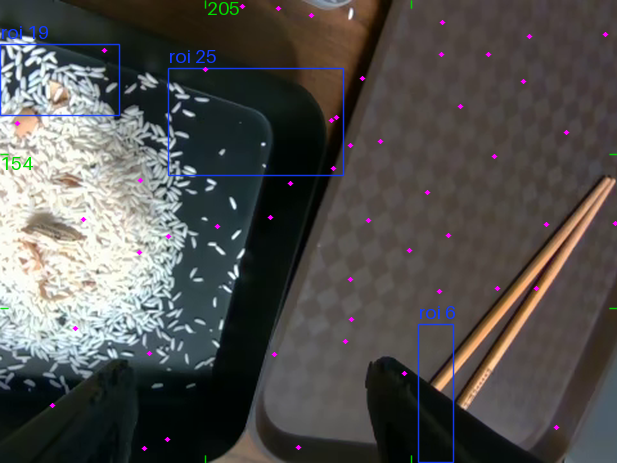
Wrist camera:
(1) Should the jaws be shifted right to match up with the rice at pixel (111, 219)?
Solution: nope
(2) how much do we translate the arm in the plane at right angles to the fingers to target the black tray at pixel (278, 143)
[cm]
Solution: 2 right / 2 up
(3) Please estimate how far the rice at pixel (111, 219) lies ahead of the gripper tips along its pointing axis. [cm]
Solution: 11
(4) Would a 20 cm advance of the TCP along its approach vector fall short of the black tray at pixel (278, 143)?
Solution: nope
